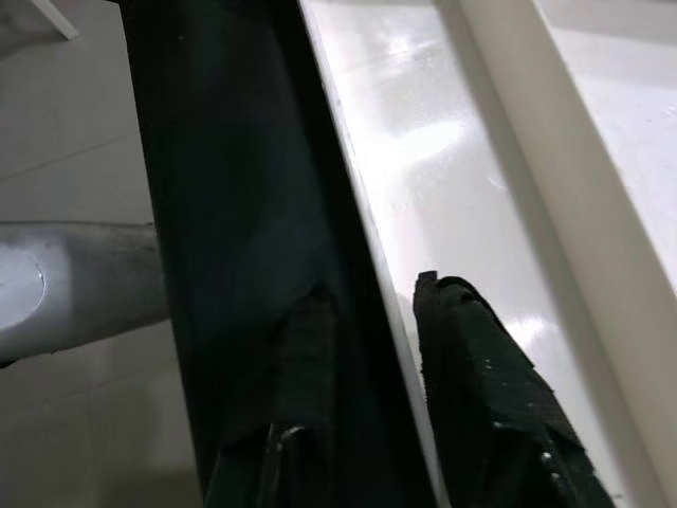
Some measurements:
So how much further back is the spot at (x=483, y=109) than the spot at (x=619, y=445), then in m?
Around 0.038 m, I think.
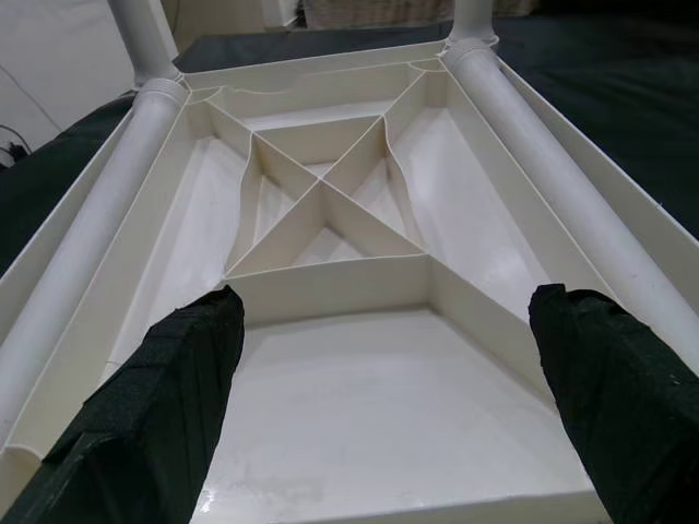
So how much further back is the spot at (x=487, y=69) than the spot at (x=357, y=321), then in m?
Around 0.141 m, I think.
